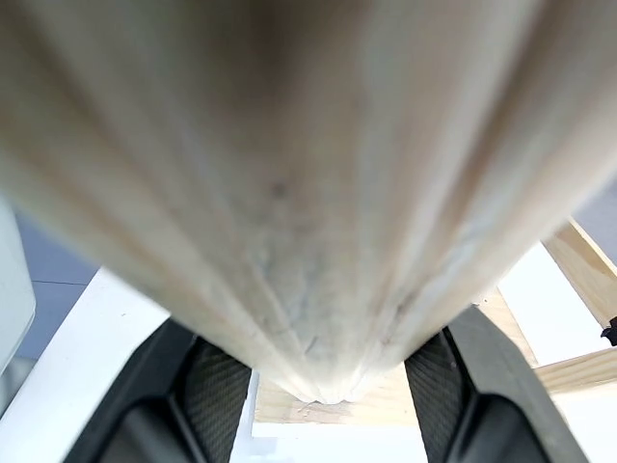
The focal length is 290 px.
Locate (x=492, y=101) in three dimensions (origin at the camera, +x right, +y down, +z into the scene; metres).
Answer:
(0.020, -0.017, 0.035)

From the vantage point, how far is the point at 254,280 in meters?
0.05

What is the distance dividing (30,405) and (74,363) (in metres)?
0.03

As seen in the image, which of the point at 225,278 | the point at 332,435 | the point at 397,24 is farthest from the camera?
the point at 332,435

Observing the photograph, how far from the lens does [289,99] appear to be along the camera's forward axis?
34 millimetres

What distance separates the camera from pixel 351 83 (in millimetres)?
33

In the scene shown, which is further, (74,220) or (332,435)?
(332,435)

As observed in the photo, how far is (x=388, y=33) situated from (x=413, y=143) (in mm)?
12

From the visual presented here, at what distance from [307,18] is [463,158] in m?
0.03

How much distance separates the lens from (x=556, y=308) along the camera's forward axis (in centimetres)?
33.8

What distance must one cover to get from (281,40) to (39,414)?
280 millimetres

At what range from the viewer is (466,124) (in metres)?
0.04

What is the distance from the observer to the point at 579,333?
0.31 meters

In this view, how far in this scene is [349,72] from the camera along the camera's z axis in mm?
33

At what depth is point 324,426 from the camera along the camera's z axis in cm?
17.2

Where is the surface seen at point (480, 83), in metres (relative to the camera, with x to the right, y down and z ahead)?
(0.019, -0.019, 0.034)

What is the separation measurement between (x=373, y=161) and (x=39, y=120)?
1.67 inches

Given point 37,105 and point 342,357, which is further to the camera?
point 342,357

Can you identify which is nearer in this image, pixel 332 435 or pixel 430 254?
pixel 430 254

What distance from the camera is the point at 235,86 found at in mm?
34

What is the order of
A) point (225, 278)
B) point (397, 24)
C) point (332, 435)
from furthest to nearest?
point (332, 435) → point (225, 278) → point (397, 24)

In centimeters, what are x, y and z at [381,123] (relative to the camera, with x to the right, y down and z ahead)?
(0.7, -1.5, 3.6)
